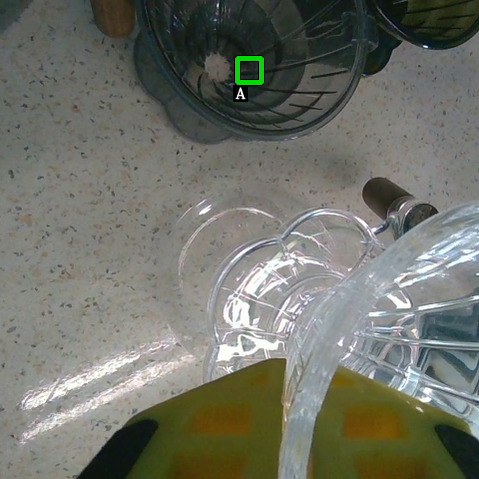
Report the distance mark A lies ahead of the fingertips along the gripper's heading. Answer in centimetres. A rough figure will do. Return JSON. {"result_cm": 19}
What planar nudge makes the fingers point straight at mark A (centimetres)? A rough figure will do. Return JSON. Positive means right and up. {"right_cm": -3, "up_cm": 6}
